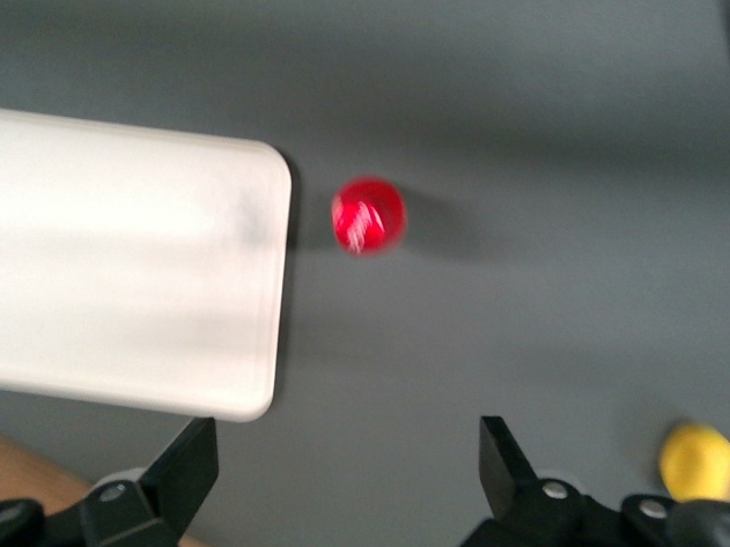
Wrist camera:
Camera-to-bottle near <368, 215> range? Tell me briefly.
The camera is 30.3 cm from the bottle near <368, 215>.
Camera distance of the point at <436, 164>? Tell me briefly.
Its depth is about 39.5 cm.
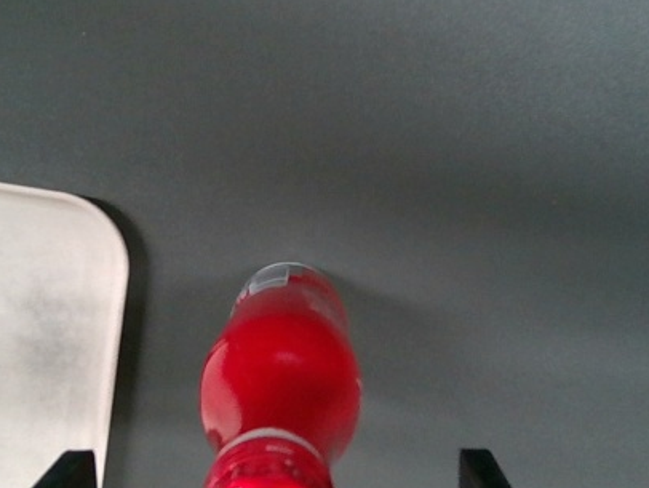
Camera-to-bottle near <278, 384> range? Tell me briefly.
The camera is 17.3 cm from the bottle near <278, 384>.
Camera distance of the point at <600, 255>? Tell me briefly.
Its depth is about 30.4 cm.
